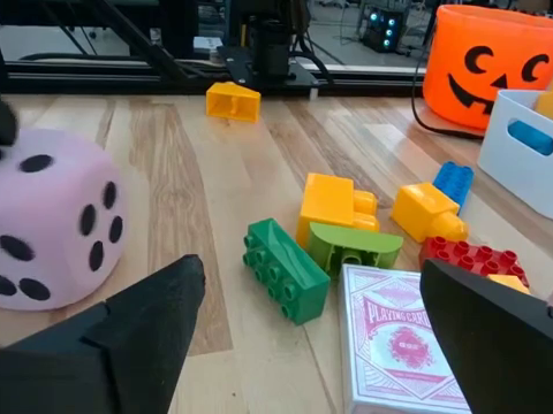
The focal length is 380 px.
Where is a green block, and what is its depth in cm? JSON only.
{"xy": [286, 270], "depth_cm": 21.7}
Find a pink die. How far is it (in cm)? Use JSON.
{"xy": [17, 219], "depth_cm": 17.2}
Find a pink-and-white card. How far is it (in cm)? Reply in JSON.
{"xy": [399, 378], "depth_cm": 18.2}
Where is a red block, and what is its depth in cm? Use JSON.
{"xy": [483, 260], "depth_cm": 25.9}
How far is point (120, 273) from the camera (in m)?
0.243
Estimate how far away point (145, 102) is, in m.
0.482
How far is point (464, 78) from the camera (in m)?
0.479
